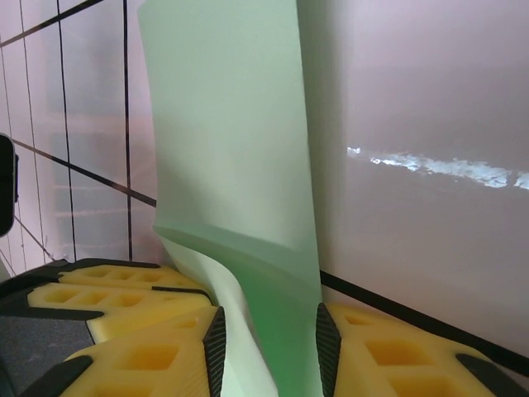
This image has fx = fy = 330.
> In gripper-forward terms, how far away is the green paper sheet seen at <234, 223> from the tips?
I'd say 1.4 inches.
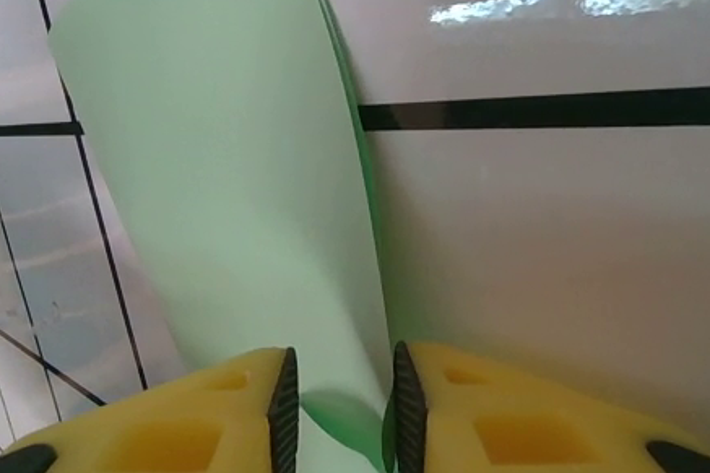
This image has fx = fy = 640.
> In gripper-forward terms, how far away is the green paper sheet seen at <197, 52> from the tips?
I'd say 2.0 inches.
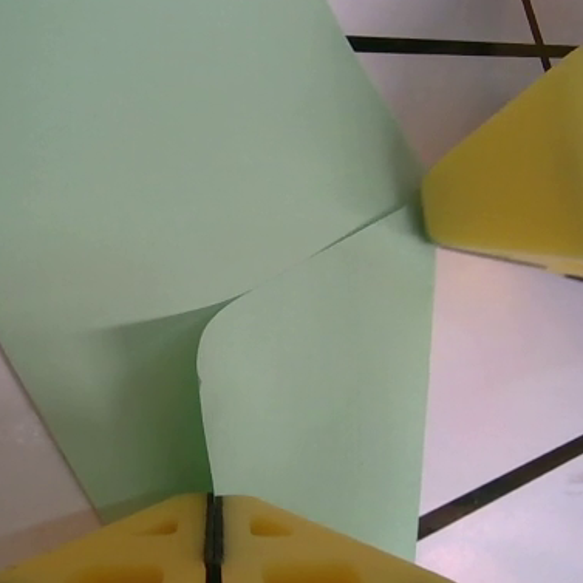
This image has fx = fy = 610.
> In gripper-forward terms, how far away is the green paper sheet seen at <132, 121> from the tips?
I'd say 1.6 inches.
